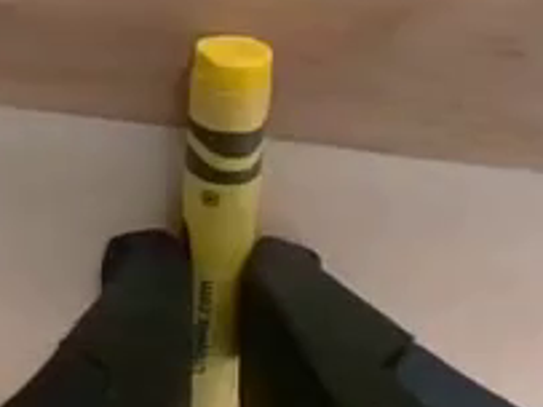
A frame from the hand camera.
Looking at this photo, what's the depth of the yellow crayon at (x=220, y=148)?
I'd estimate 85 millimeters.
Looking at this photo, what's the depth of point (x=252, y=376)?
I'd estimate 91 millimeters.
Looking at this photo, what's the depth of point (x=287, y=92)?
I'd estimate 84 millimeters.
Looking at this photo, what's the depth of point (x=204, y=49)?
I'd estimate 80 millimeters.
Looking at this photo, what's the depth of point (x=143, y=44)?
I'd estimate 78 millimeters.
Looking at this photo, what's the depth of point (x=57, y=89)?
I'd estimate 78 millimeters.
